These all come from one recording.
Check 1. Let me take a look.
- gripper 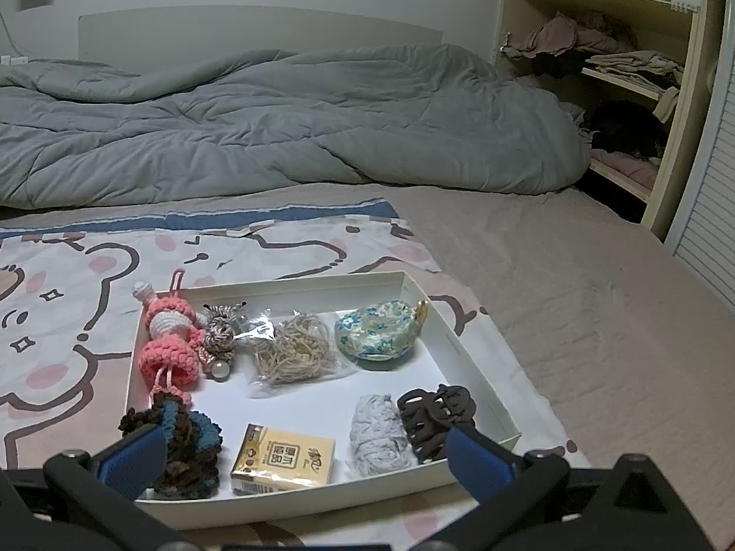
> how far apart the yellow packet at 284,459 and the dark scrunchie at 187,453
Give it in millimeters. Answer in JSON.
{"result_mm": 74}
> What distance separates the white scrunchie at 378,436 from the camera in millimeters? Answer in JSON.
{"result_mm": 328}
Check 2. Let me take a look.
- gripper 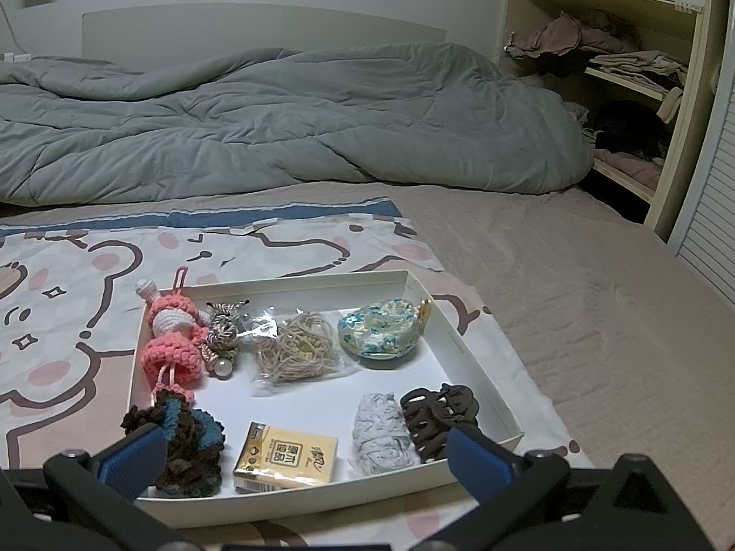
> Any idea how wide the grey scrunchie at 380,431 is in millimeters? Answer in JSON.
{"result_mm": 46}
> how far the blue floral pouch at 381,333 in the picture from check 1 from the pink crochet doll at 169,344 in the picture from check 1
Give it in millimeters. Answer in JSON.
{"result_mm": 212}
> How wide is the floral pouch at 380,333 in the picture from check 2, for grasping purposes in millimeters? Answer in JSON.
{"result_mm": 90}
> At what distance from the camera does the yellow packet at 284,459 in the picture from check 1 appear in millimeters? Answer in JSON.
{"result_mm": 325}
